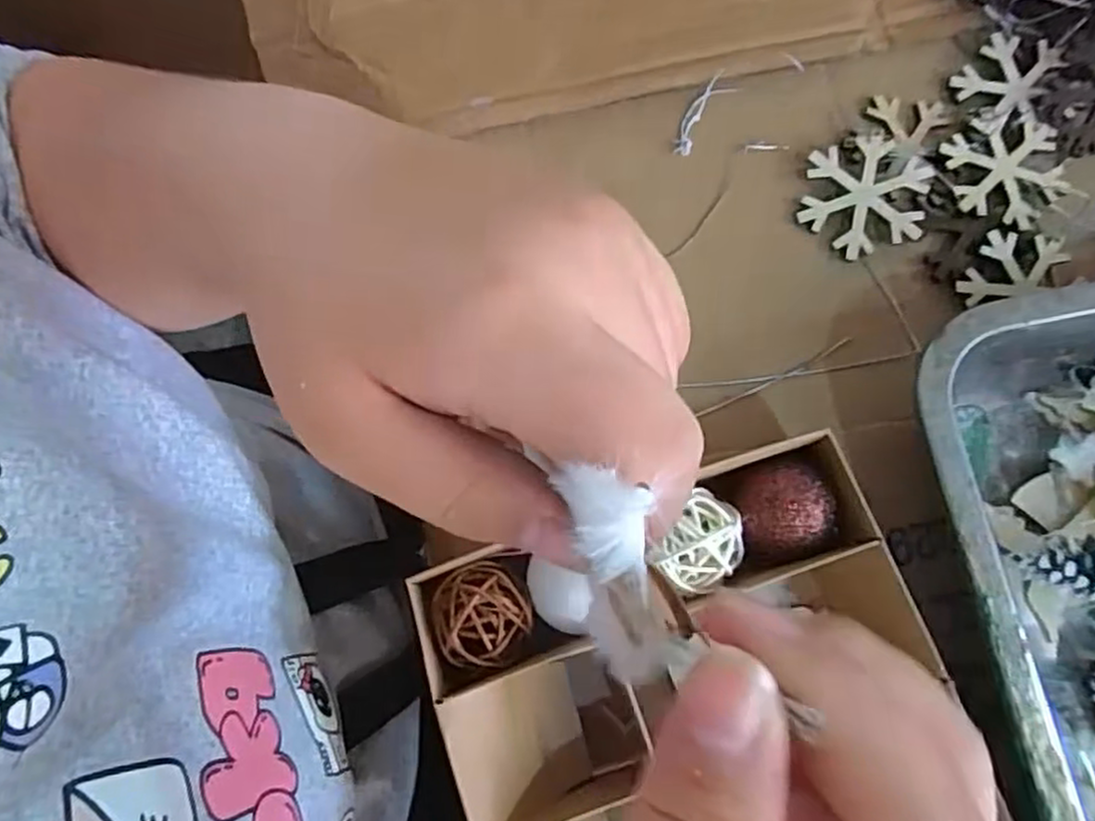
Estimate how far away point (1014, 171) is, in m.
0.315
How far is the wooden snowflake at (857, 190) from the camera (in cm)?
31.7
